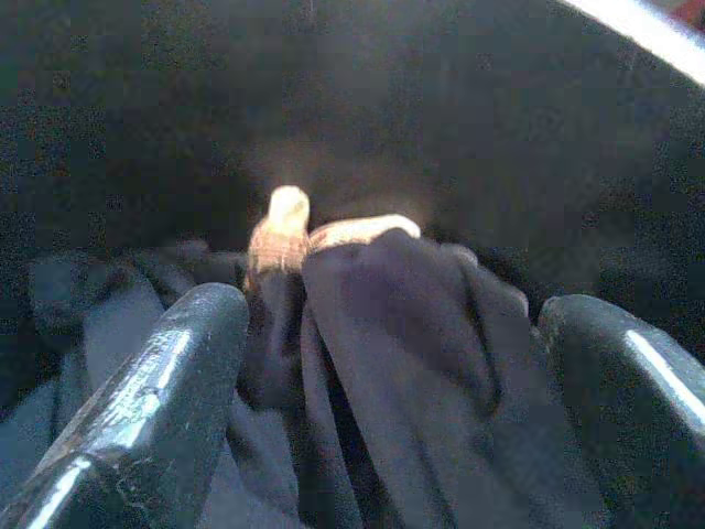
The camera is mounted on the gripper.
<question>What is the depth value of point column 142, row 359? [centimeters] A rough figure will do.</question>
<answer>Somewhere near 7 cm.</answer>
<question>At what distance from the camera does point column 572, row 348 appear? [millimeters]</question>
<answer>About 88 mm from the camera.</answer>
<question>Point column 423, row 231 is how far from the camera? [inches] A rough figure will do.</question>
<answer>About 10 in from the camera.</answer>
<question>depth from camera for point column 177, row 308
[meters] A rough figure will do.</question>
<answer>I'd estimate 0.09 m.</answer>
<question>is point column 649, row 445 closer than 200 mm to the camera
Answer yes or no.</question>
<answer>yes</answer>
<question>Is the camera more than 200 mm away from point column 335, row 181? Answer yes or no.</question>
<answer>yes</answer>
